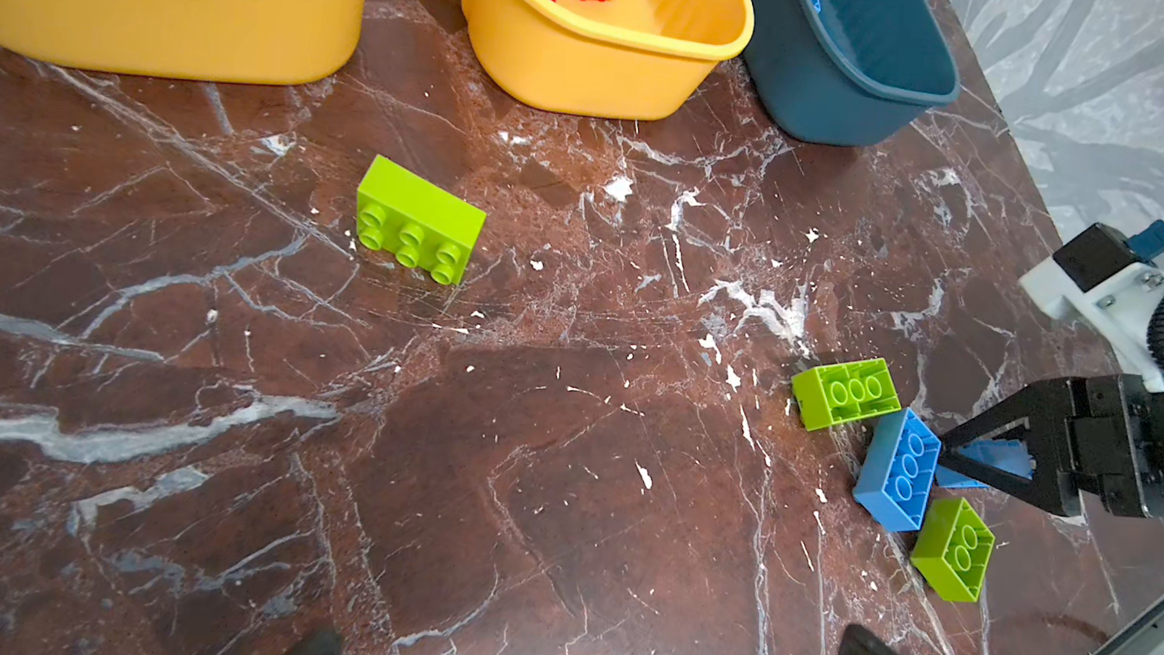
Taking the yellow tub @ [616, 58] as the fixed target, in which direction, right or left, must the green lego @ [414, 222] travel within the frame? Right.
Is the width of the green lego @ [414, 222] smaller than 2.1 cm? No.
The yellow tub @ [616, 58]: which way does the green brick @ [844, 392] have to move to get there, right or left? Left.
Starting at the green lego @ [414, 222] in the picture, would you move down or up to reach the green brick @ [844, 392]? Down.
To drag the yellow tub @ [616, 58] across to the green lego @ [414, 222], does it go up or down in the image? Down.
